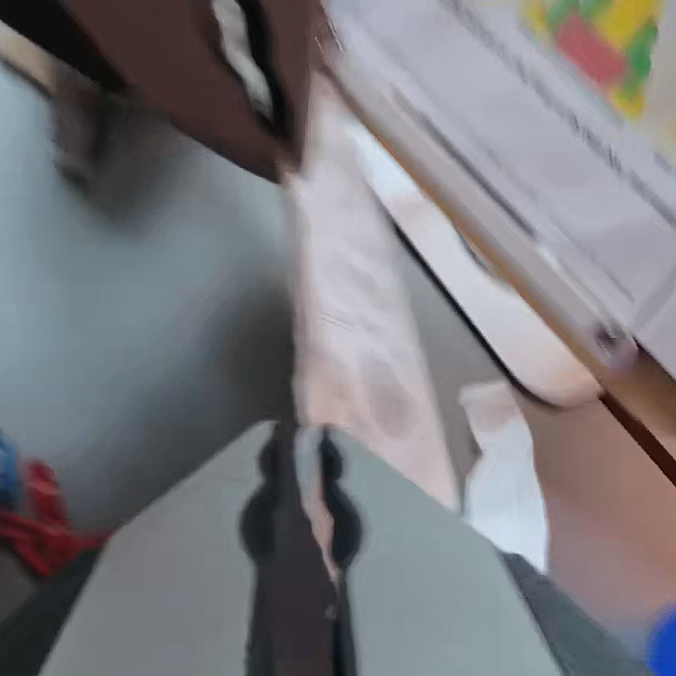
What's the range from the camera to the spot at pixel (97, 623)? Around 74 mm.
What's the range from the camera to the spot at pixel (329, 382)? Around 170 mm.
What's the range from the camera to the spot at pixel (286, 324)? Around 322 mm.
